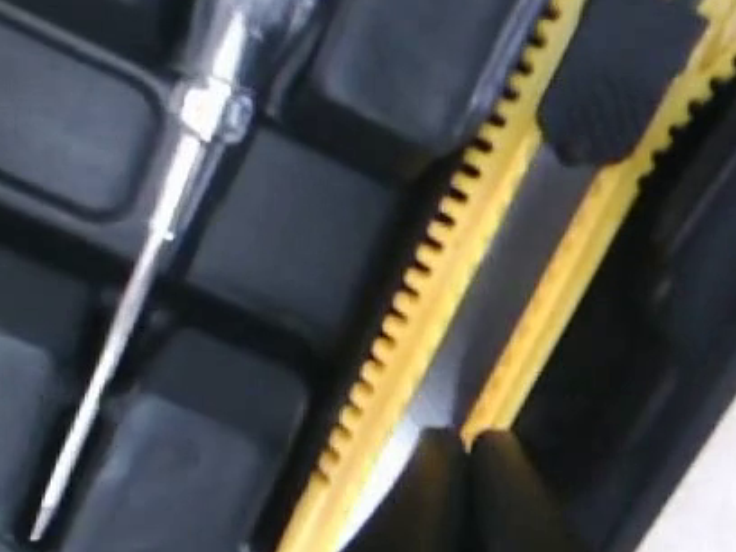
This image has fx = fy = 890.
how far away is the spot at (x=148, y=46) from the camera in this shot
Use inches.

4.6 in

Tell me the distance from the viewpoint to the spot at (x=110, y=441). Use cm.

13.0 cm

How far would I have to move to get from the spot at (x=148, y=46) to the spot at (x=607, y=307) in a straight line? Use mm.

73 mm

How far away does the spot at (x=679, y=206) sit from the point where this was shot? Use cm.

11.9 cm

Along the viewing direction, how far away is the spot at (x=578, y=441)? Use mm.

134 mm

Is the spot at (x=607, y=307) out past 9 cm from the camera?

Yes

